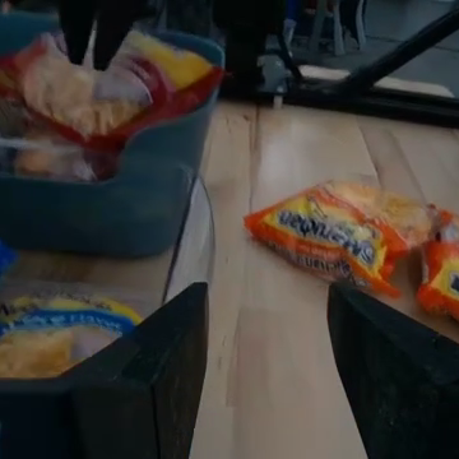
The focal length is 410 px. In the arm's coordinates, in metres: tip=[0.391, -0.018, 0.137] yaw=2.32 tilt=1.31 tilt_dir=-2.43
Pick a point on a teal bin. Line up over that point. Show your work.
Teal bin: pixel (114, 217)
Spot straight below the gripper: below the image
Offset right in the image: about -0.083 m
Offset up in the image: about 0.150 m
Image right, in the arm's axes = (cos(yaw), sin(yaw)) = (cos(2.32), sin(2.32)) = (-0.681, 0.732)
Image up, in the arm's axes = (-sin(yaw), cos(yaw)) = (-0.732, -0.681)
Move = offset right * image right + offset up * image up = -0.083 * (-0.681, 0.732) + 0.150 * (-0.732, -0.681) = (-0.053, -0.163) m
New position = tip + move = (0.391, -0.018) + (-0.053, -0.163) = (0.338, -0.181) m
Distance to move = sqrt((-0.053)^2 + (-0.163)^2) = 0.171 m
Lined up before moving (within 0.02 m)? 0.171 >= 0.02, so no
